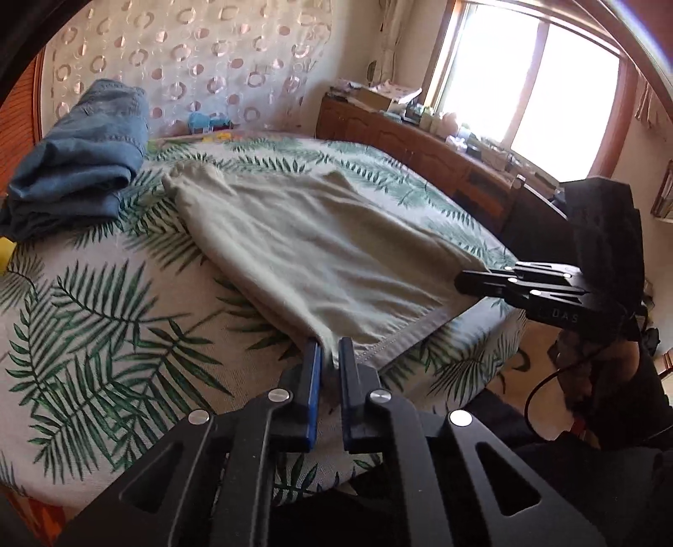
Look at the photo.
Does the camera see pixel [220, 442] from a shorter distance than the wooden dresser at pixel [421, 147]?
Yes
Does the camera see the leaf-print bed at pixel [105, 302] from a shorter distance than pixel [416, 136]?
Yes
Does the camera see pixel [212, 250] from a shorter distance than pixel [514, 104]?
Yes
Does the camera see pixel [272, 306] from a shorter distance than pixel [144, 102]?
Yes
